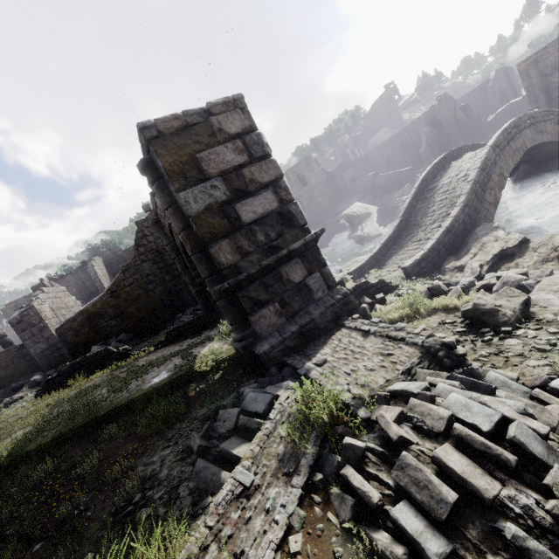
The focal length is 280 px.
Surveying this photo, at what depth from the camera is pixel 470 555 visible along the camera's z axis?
7.55 feet

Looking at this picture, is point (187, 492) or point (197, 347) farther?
point (197, 347)

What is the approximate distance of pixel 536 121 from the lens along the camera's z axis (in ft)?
47.2

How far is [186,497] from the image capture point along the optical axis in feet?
12.7

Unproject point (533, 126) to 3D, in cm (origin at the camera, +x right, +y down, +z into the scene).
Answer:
(1296, -783, 1428)

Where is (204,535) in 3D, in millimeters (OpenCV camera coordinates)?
(-791, 2714, 2959)

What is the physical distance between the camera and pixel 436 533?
96.7 inches

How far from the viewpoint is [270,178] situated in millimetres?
6828

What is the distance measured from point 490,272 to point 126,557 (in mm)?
11346

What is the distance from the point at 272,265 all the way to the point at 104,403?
5646mm

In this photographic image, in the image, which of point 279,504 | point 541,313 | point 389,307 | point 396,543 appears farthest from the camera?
point 389,307

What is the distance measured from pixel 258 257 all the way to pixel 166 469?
4.42 metres

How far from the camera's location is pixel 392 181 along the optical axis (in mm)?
39969

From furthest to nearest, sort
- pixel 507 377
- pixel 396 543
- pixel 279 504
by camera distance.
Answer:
pixel 507 377, pixel 279 504, pixel 396 543

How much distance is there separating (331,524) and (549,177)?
870 inches

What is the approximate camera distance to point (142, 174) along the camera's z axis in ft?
22.0

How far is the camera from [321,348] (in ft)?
20.8

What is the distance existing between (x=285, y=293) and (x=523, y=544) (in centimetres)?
536

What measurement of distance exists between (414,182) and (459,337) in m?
36.8

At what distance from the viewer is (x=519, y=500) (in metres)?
2.41

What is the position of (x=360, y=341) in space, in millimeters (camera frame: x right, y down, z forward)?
(1681, 1300, 5816)

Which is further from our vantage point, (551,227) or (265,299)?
(551,227)

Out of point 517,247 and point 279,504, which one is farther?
point 517,247
